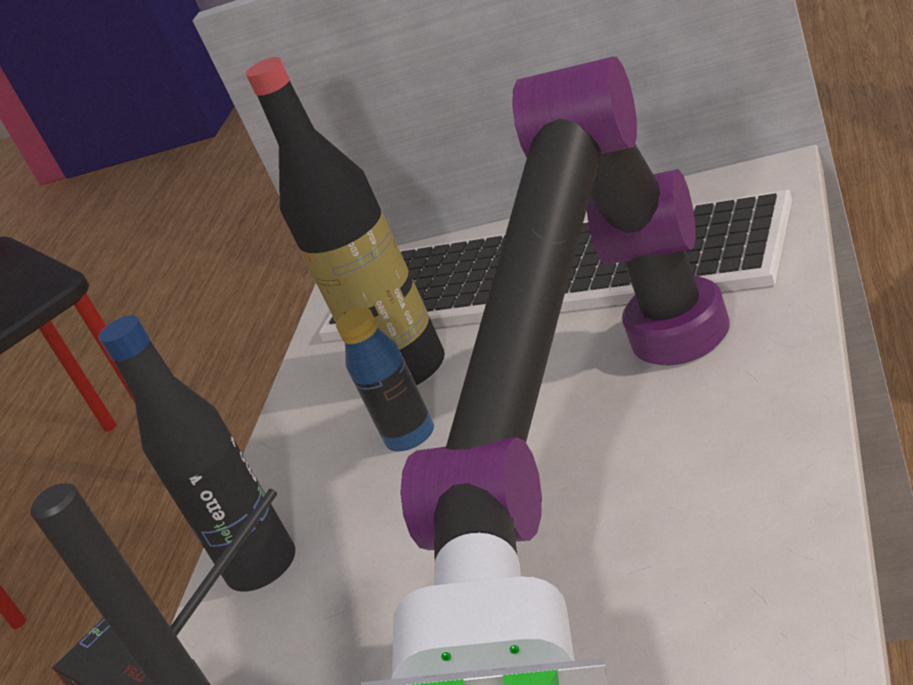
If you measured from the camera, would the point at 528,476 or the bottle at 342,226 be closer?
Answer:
the point at 528,476
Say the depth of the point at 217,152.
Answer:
3.807 m
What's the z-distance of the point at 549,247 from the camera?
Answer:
0.852 m
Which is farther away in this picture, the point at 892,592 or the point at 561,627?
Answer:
the point at 892,592
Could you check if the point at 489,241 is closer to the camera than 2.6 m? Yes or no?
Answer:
yes
